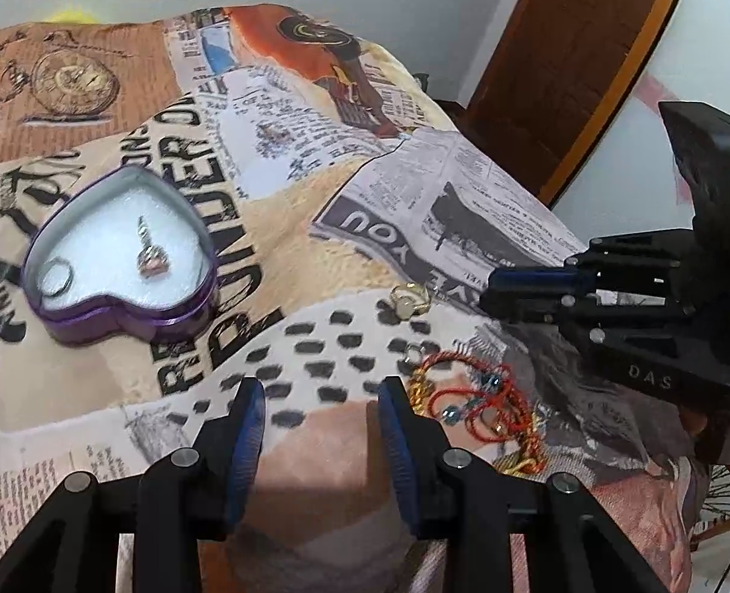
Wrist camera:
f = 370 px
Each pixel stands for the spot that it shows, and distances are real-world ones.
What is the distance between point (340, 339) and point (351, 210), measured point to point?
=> 3.4 inches.
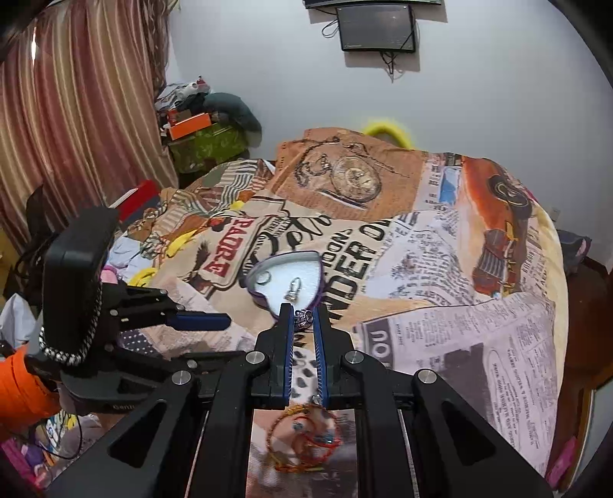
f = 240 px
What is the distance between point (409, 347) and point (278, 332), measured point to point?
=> 6.6 inches.
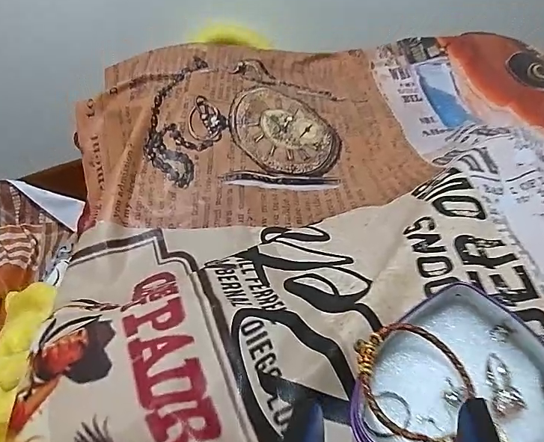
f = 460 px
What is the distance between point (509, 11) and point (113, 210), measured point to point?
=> 55.1 inches.
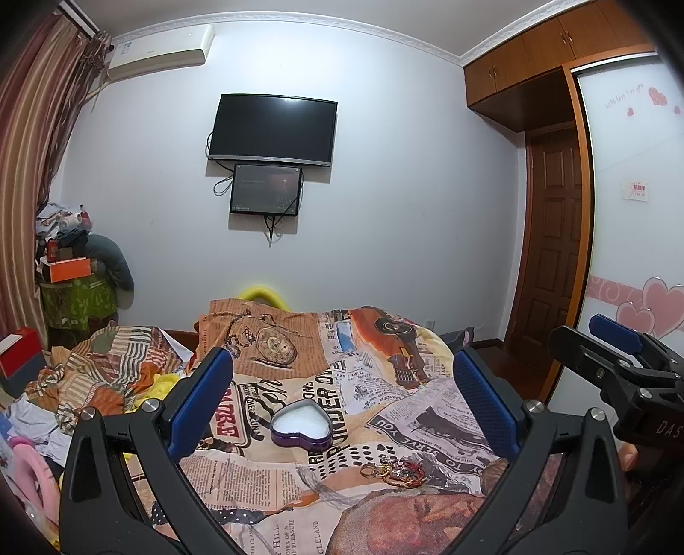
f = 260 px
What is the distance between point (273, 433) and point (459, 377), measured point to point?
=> 14.1 inches.
